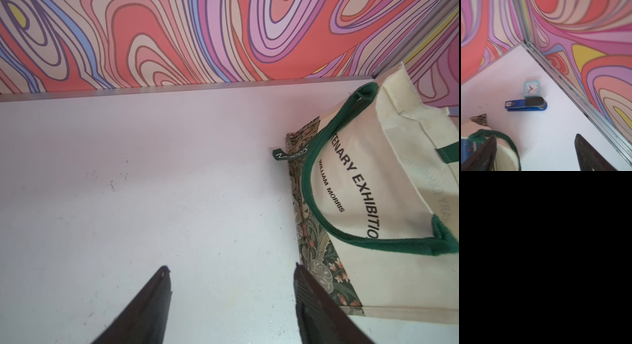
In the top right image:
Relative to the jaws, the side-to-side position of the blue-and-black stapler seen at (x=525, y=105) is four centimetres left.
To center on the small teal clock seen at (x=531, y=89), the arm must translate left.
